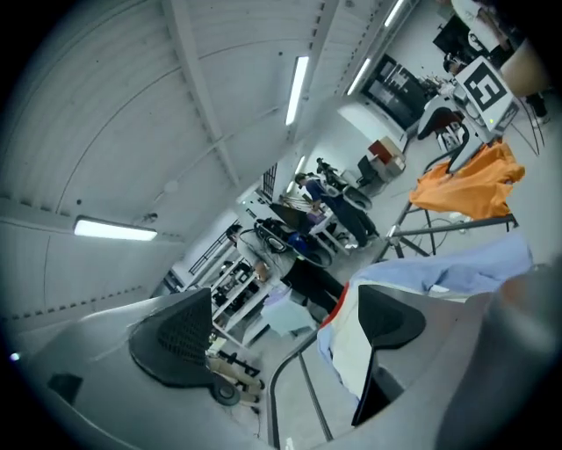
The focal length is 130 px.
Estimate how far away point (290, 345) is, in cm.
151.4
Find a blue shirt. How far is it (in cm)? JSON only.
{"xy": [317, 192], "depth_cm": 198.8}
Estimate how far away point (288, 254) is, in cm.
129.8
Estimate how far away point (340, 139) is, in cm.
354.8
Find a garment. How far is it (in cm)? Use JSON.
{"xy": [307, 279], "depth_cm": 130.6}
